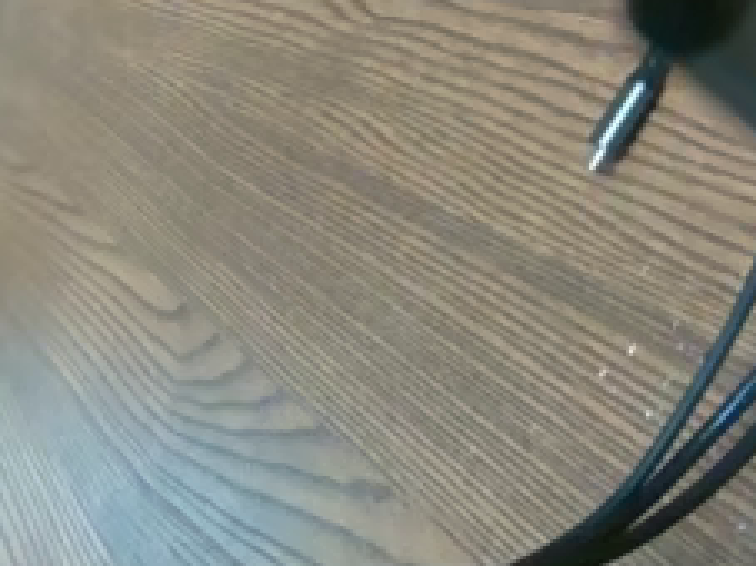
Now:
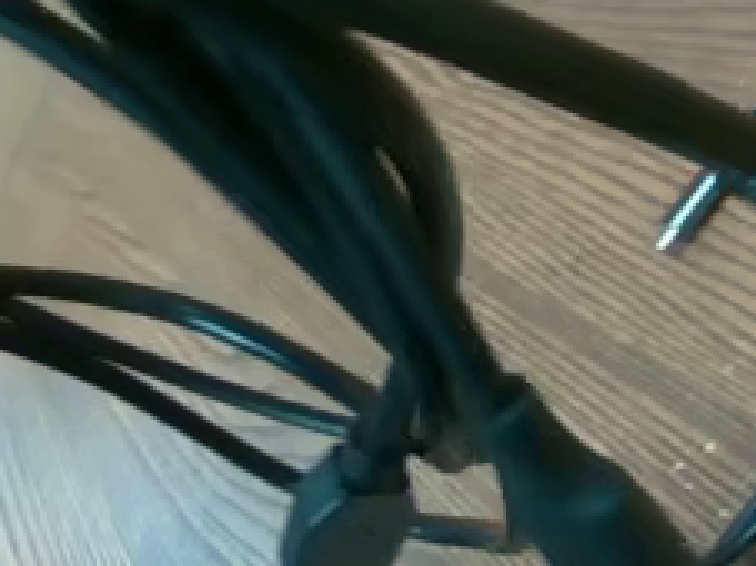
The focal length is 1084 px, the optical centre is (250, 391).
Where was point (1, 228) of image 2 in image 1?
out of view
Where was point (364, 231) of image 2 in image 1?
moved
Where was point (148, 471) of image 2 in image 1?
[102, 435]
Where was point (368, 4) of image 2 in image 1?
moved
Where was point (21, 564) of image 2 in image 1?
out of view
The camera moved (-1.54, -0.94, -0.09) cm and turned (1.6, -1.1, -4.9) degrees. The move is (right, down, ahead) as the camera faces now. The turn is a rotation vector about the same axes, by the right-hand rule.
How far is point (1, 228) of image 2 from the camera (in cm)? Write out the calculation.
In image 1: out of view, so can't triangulate
Estimated depth ~ 88.9 cm
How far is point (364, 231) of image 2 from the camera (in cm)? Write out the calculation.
In image 1: it moved, so can't triangulate
Estimated depth ~ 9.9 cm
